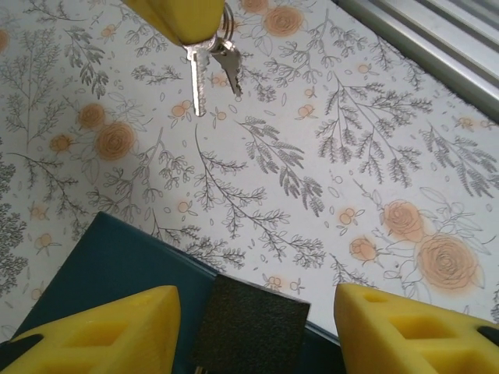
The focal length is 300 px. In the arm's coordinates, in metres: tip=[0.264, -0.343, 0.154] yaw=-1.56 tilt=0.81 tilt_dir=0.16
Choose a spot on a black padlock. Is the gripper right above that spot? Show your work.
Black padlock: pixel (249, 331)
Going straight down, the gripper lands at: (258, 298)
Error right in the picture ≈ -0.003 m
Error up in the picture ≈ -0.009 m
Picture right, in the arm's axes = (cos(yaw), sin(yaw)) = (cos(-1.56), sin(-1.56)) = (0.011, -1.000)
Picture up, in the arm's axes = (-sin(yaw), cos(yaw)) = (1.000, 0.011)
Move = error right · picture right + error up · picture up = -0.003 · (0.011, -1.000) + (-0.009) · (1.000, 0.011) = (-0.009, 0.003) m
Target = tip + move = (0.264, -0.343) + (-0.009, 0.003) = (0.255, -0.340) m
Length of the move = √((-0.009)² + 0.003²) = 0.009 m
Lined up (within 0.02 m)? 0.009 < 0.02, so yes
